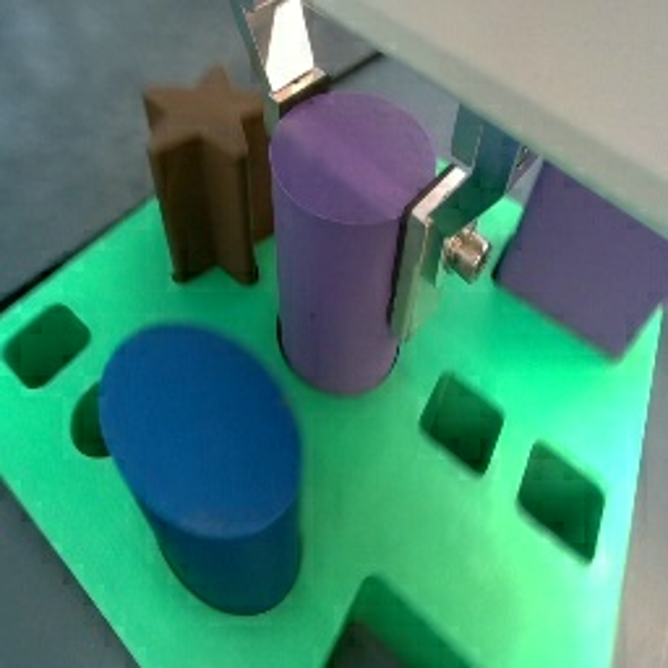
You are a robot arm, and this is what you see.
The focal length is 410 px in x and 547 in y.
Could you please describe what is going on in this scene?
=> A metal gripper is closed around a purple cylinder standing in a green board with shaped holes. A blue oval block, a brown star-shaped block and another purple block are also on the board, while several holes are empty. The board rests on a dark grey surface.
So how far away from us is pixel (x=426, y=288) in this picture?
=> 11.9cm
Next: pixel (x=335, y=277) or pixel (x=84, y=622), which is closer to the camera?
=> pixel (x=335, y=277)
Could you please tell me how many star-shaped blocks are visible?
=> There is one star-shaped block.
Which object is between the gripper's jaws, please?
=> The purple cylinder
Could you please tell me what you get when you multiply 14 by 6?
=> 84
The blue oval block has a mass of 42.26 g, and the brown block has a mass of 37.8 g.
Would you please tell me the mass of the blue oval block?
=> 42.26 g
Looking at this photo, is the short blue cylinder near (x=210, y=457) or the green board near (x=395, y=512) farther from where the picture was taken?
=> the green board
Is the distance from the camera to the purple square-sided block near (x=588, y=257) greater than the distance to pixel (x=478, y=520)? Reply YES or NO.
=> YES
